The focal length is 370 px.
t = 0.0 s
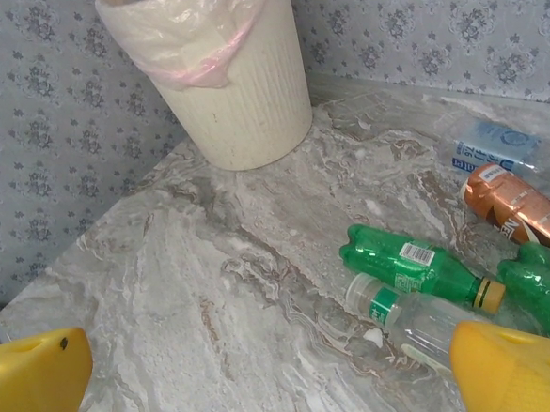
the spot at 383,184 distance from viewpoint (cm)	52.5
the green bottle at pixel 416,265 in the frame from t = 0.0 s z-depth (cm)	36.8
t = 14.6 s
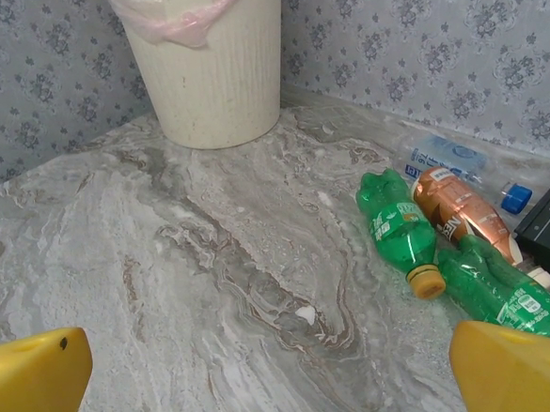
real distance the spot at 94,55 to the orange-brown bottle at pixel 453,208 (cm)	65.2
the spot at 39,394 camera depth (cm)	7.4
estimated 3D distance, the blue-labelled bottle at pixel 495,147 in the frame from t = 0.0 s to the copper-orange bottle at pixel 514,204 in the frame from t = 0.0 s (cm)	8.8
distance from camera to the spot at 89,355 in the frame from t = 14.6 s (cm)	9.3
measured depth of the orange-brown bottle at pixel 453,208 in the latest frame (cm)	39.6
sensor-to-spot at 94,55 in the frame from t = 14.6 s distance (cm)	66.3
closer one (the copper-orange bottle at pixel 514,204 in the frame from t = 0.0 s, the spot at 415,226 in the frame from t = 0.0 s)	copper-orange bottle at pixel 514,204 in the frame from t = 0.0 s
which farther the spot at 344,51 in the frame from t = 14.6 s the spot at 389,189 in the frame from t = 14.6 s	spot at 344,51 in the frame from t = 14.6 s
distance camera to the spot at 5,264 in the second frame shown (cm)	44.5
